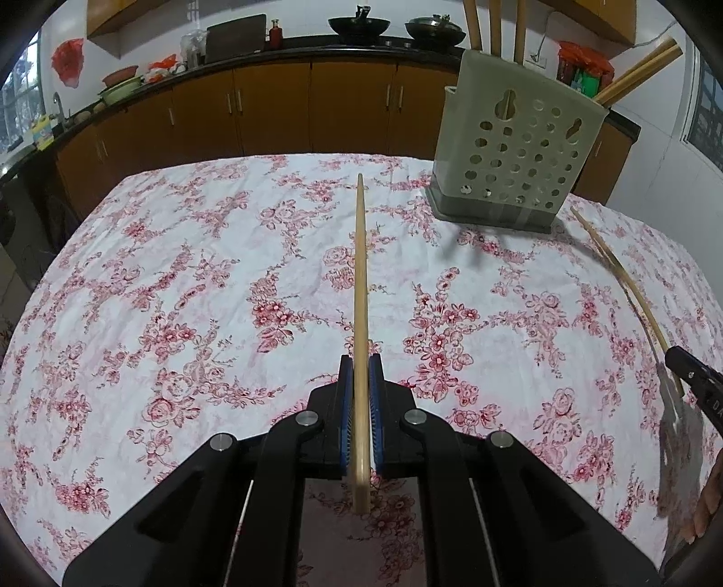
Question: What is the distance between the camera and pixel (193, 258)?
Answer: 18.4cm.

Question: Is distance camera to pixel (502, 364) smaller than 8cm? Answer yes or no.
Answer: No.

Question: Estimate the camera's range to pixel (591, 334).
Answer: 15.4cm.

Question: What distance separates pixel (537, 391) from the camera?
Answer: 12.9cm.

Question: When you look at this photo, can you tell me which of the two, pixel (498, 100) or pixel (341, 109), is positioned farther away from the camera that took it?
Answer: Pixel (341, 109).

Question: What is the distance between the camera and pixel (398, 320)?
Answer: 15.9cm.

